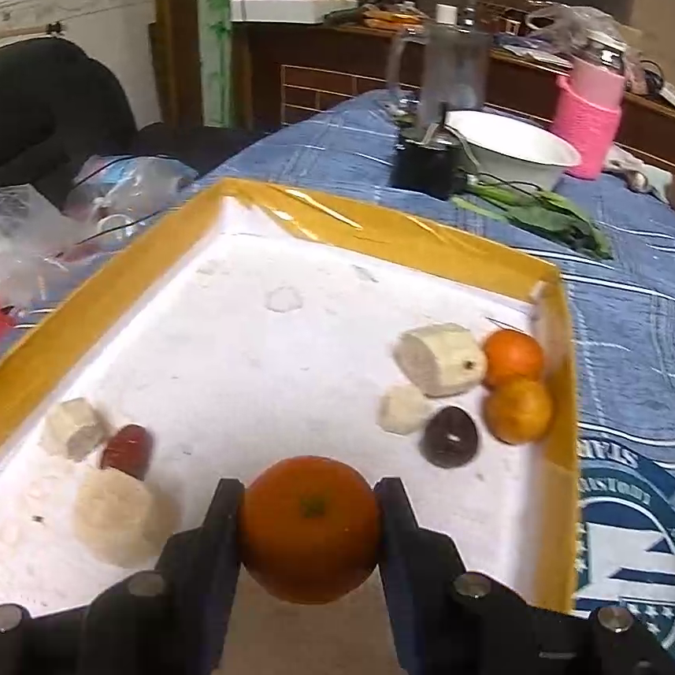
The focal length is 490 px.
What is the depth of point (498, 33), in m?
0.845
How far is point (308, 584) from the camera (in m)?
0.098
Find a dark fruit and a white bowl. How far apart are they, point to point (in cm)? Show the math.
Dark fruit: pixel (450, 442), depth ~ 19.9 cm
White bowl: pixel (484, 132), depth ~ 45.3 cm
Gap in the image plane ~ 31.3 cm
Depth gap = 45.3 - 19.9 = 25.4 cm
Straight-line distance = sqrt(gap in the image plane**2 + depth gap**2) = sqrt(31.3**2 + 25.4**2) = 40.3 cm
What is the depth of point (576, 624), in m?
0.069
